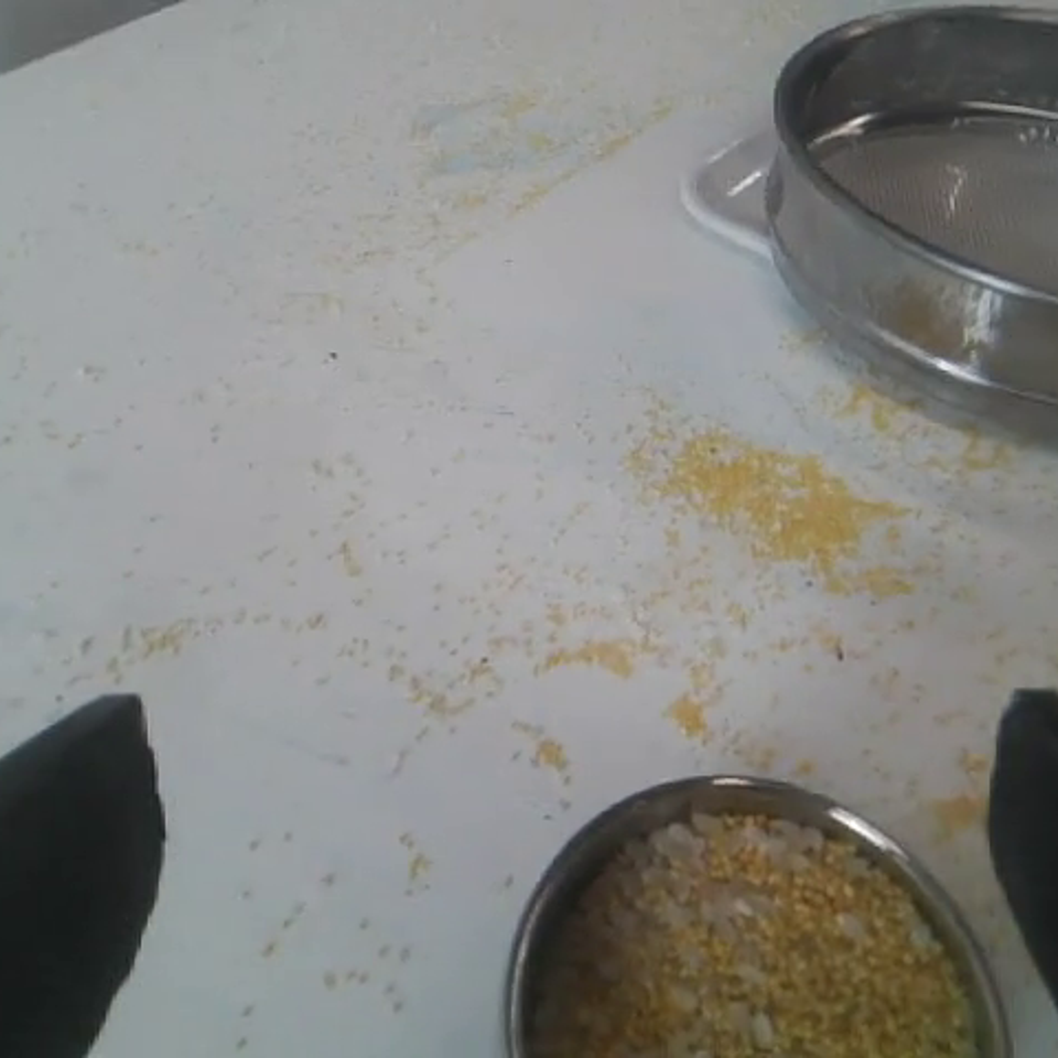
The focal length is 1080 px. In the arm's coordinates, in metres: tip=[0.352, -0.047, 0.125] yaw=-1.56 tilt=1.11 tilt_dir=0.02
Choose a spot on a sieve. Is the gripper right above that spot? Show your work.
Sieve: at (1019, 199)
Spot straight below the gripper: (577, 945)
Gap right in the image ≈ 0.165 m
Gap up in the image ≈ 0.294 m
Image right, in the arm's axes = (cos(yaw), sin(yaw)) = (cos(-1.56), sin(-1.56)) = (0.011, -1.000)
Image up, in the arm's axes = (-sin(yaw), cos(yaw)) = (1.000, 0.011)
Move = gap right × image right + gap up × image up = 0.165 × (0.011, -1.000) + 0.294 × (1.000, 0.011) = (0.296, -0.162) m
New position = tip + move = (0.352, -0.047) + (0.296, -0.162) = (0.648, -0.209) m
Length of the move = √(0.296² + (-0.162)²) = 0.337 m
Lined up (within 0.02 m)? 0.337 ≥ 0.02, so no
